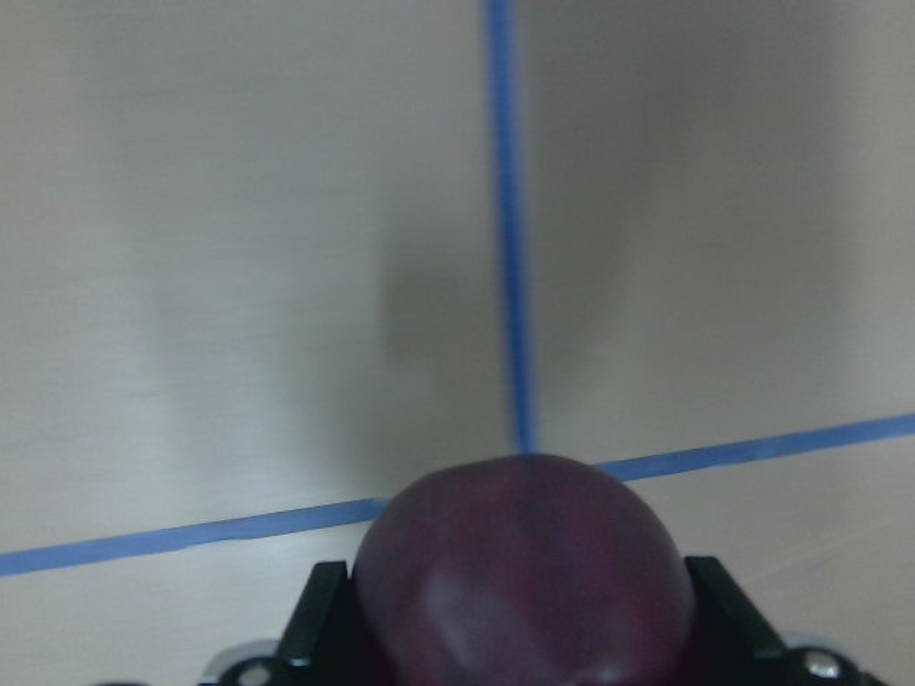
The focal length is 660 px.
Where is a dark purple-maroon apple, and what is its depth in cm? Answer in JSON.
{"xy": [525, 570], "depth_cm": 12.1}
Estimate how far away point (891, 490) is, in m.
0.308
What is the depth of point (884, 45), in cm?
26.0
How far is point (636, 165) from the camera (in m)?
0.258
